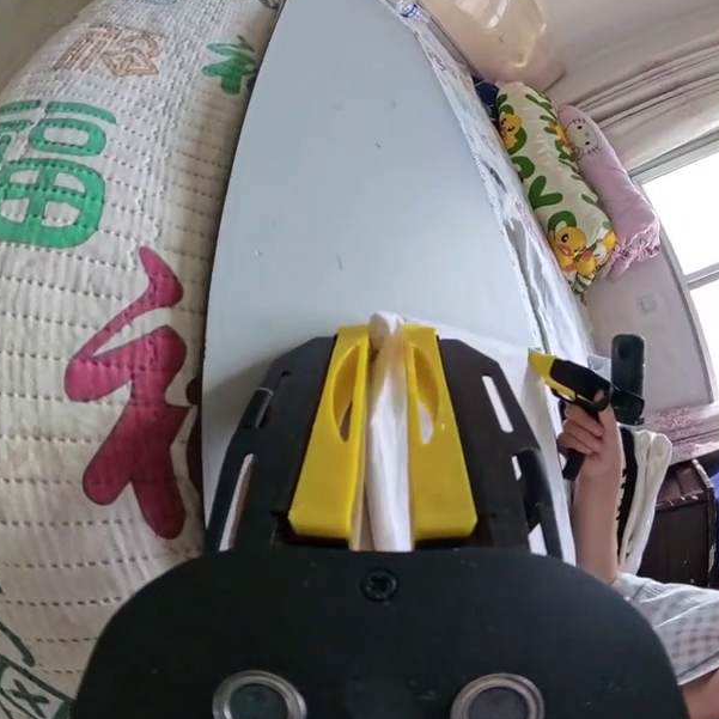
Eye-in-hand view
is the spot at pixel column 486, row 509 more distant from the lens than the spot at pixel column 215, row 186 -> no
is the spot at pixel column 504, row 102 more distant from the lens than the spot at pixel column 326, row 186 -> yes
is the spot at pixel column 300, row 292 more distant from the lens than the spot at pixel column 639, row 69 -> no
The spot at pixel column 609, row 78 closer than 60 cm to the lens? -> no
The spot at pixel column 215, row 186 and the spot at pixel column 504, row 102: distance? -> approximately 188.7 cm
